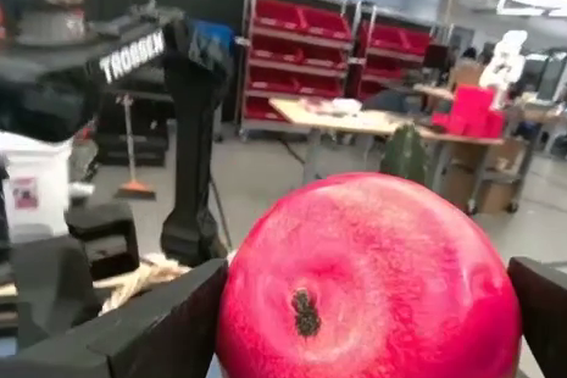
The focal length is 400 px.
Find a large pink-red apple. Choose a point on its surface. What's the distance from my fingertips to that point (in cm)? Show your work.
Where the fingertips would meet: at (366, 272), depth ≈ 10.9 cm
Large pink-red apple: at (371, 304), depth ≈ 8.2 cm
Forward = object depth − fingertip depth = 8.2 − 10.9 = -2.7 cm
Right of the fingertips ≈ -0.2 cm
Down from the fingertips ≈ 0.2 cm
Straight-line distance = √(forward² + right² + down²) = √((-2.7)² + (-0.2)² + 0.2²) = 2.7 cm
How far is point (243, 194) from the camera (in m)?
3.05
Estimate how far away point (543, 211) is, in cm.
388.1
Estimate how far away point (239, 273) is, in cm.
9.5
